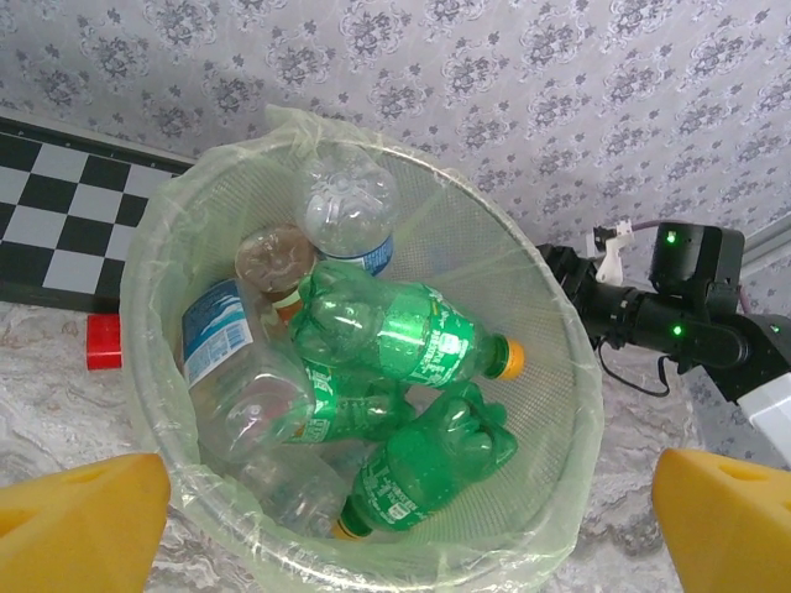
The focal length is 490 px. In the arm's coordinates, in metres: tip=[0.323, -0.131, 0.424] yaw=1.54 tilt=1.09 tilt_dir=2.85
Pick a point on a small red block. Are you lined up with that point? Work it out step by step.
Small red block: at (104, 341)
Where the gripper would land, going straight down: (266, 546)
Offset right in the picture ≈ -0.121 m
Offset up in the picture ≈ 0.187 m
Picture right, in the arm's axes = (cos(yaw), sin(yaw)) = (cos(1.54), sin(1.54)) = (0.031, 1.000)
Picture up, in the arm's axes = (-sin(yaw), cos(yaw)) = (-1.000, 0.031)
Move = offset right × picture right + offset up × picture up = -0.121 × (0.031, 1.000) + 0.187 × (-1.000, 0.031) = (-0.191, -0.115) m
Goal = tip + move = (0.323, -0.131) + (-0.191, -0.115) = (0.132, -0.246) m
Distance to move = √((-0.191)² + (-0.115)²) = 0.223 m
Lined up (within 0.02 m)? 0.223 ≥ 0.02, so no
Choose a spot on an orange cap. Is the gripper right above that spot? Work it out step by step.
Orange cap: at (514, 360)
Where the gripper would land, going straight down: (266, 546)
Offset right in the picture ≈ 0.159 m
Offset up in the picture ≈ 0.127 m
Picture right, in the arm's axes = (cos(yaw), sin(yaw)) = (cos(1.54), sin(1.54)) = (0.031, 1.000)
Picture up, in the arm's axes = (-sin(yaw), cos(yaw)) = (-1.000, 0.031)
Move = offset right × picture right + offset up × picture up = 0.159 × (0.031, 1.000) + 0.127 × (-1.000, 0.031) = (-0.122, 0.163) m
Goal = tip + move = (0.323, -0.131) + (-0.122, 0.163) = (0.201, 0.032) m
Distance to move = √((-0.122)² + 0.163²) = 0.204 m
Lined up (within 0.02 m)? 0.204 ≥ 0.02, so no
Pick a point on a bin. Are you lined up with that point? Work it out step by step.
Bin: at (545, 321)
Where the gripper would land, going straight down: (266, 546)
Offset right in the picture ≈ 0.172 m
Offset up in the picture ≈ 0.148 m
Picture right, in the arm's axes = (cos(yaw), sin(yaw)) = (cos(1.54), sin(1.54)) = (0.031, 1.000)
Picture up, in the arm's axes = (-sin(yaw), cos(yaw)) = (-1.000, 0.031)
Move = offset right × picture right + offset up × picture up = 0.172 × (0.031, 1.000) + 0.148 × (-1.000, 0.031) = (-0.143, 0.177) m
Goal = tip + move = (0.323, -0.131) + (-0.143, 0.177) = (0.180, 0.046) m
Distance to move = √((-0.143)² + 0.177²) = 0.228 m
Lined up (within 0.02 m)? 0.228 ≥ 0.02, so no
